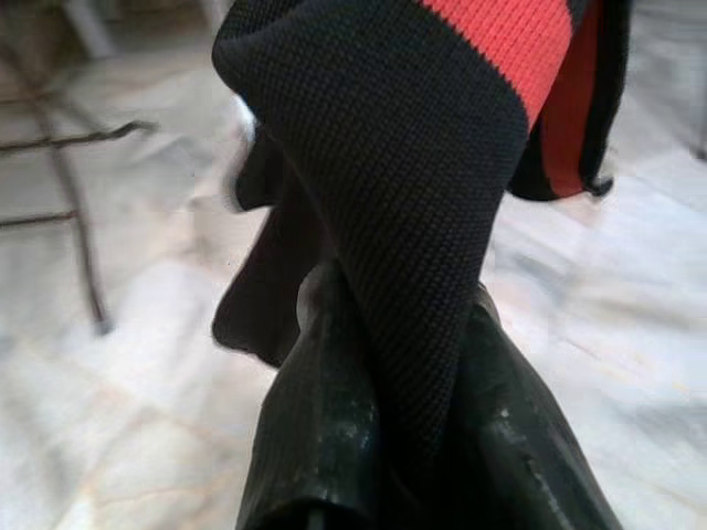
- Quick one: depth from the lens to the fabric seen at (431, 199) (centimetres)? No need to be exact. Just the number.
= 6
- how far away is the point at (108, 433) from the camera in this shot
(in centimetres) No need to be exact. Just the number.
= 75
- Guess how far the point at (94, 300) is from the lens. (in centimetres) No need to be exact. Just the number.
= 82
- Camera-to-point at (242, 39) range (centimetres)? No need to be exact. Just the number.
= 7
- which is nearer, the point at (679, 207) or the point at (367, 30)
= point at (367, 30)
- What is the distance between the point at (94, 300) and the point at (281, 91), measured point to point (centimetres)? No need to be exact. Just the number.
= 90
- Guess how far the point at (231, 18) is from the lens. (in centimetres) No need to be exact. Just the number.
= 7
